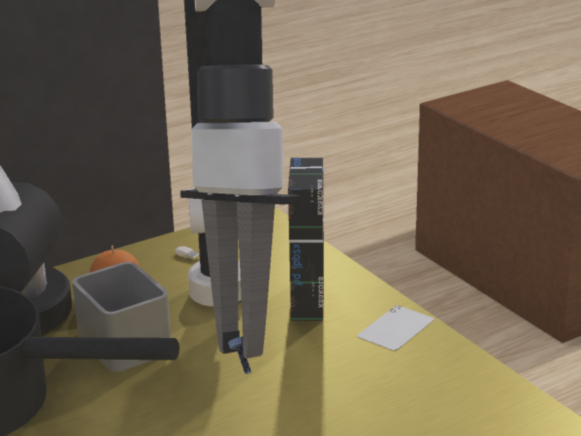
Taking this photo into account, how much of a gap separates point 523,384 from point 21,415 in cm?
53.4

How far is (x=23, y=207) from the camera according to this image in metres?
1.387

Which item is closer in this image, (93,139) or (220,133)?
(220,133)

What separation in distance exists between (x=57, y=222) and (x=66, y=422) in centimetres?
27.8

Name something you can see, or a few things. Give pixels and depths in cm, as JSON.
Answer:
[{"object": "card", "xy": [395, 327], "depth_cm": 140.6}, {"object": "bolt", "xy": [238, 347], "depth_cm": 92.9}]

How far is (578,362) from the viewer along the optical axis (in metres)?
2.581

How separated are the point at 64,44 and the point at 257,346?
1.027 metres

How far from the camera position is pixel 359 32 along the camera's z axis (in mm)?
4650

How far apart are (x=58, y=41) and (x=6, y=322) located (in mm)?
618

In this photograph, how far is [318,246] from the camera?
1.379 meters

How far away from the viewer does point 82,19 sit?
71.88 inches

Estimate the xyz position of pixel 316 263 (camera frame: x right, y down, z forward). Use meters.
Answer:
(0.030, 0.053, 1.389)

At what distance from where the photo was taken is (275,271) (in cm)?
153.4

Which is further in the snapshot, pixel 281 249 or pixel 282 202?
pixel 281 249

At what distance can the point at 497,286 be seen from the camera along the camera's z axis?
2.793 m

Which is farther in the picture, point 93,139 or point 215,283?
point 93,139

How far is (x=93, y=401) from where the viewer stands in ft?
4.221

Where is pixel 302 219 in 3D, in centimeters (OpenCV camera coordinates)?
(1.4, 0.2, 136.4)
